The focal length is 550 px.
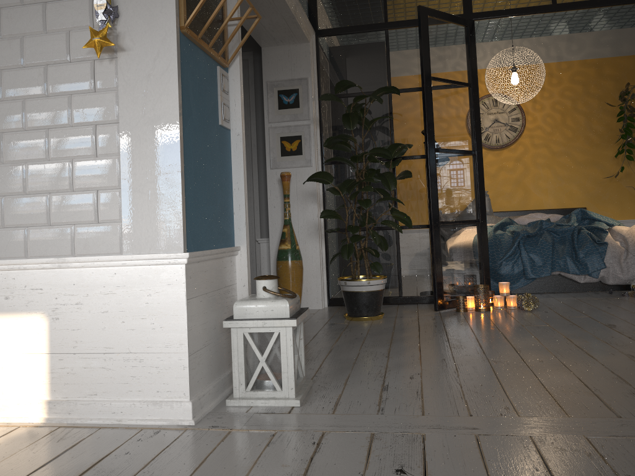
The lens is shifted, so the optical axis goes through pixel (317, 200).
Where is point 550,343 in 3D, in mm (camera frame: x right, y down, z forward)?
(1226, 752, 2880)

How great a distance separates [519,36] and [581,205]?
2261 mm

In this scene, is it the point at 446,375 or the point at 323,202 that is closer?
the point at 446,375

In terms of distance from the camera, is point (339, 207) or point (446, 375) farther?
point (339, 207)

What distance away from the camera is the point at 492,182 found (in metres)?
7.02

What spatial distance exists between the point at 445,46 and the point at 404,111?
0.62 metres

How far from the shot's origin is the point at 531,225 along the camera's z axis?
506cm

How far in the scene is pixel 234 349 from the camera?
211 centimetres

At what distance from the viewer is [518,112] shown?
6.96 m

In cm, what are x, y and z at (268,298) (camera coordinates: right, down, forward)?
(-19, 39, 216)

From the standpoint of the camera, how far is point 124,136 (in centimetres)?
198

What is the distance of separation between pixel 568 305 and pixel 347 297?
1689mm

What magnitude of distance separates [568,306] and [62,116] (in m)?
3.63

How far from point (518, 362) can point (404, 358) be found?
0.53 metres

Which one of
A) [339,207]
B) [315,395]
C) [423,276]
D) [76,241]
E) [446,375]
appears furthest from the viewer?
[423,276]

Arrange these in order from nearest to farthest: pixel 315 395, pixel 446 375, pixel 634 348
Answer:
pixel 315 395 < pixel 446 375 < pixel 634 348

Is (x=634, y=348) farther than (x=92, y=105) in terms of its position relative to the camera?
Yes

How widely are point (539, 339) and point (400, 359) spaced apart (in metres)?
0.87

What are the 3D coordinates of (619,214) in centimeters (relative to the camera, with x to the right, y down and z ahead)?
(371, 17, 674)

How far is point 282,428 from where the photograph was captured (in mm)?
1818

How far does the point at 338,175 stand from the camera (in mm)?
4683

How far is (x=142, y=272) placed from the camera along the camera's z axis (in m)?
1.97

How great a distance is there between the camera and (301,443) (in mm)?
1681
